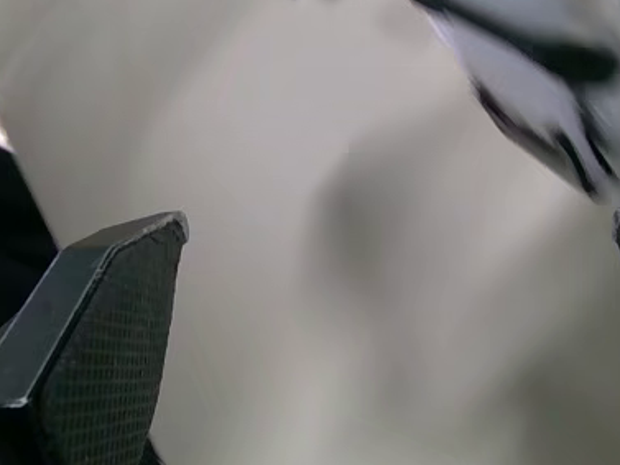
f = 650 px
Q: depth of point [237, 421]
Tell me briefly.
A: I'd estimate 148 millimeters.
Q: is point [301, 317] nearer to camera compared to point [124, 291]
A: no
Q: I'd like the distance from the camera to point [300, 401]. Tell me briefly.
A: Roughly 139 millimeters from the viewpoint.
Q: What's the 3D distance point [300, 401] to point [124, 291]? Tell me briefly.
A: I'd say 70 millimeters.
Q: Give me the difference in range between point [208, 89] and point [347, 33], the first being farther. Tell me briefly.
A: About 25 millimeters further away.
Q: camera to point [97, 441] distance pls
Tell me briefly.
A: 71 millimeters or so.
